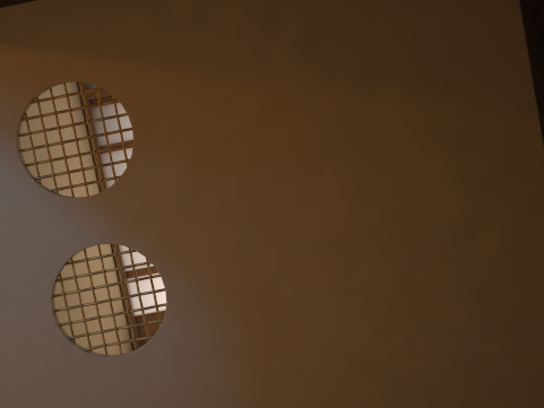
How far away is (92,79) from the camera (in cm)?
360

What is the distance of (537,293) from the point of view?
12.1 feet

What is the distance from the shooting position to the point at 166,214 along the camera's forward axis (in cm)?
363

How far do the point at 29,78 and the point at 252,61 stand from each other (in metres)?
0.80

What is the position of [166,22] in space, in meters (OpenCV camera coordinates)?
(-0.38, -0.65, 3.60)

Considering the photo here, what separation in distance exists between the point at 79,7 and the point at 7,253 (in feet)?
3.03

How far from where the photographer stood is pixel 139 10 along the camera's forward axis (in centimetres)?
360

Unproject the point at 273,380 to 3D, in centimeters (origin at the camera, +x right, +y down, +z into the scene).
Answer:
(0, 65, 367)

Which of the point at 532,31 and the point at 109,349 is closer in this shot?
the point at 532,31

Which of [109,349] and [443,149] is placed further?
[109,349]

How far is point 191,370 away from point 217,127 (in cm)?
89

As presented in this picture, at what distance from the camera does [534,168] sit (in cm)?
366

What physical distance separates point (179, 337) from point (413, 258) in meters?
0.90

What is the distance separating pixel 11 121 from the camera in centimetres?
360

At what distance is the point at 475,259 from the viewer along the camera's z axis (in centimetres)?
366

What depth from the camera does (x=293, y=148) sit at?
363 cm

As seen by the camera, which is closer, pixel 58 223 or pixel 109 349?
pixel 58 223

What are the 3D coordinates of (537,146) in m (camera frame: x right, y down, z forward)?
(0.95, -0.21, 3.65)

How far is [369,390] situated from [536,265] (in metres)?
0.76

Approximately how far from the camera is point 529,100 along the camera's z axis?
364cm

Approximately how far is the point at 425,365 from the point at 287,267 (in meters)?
0.62
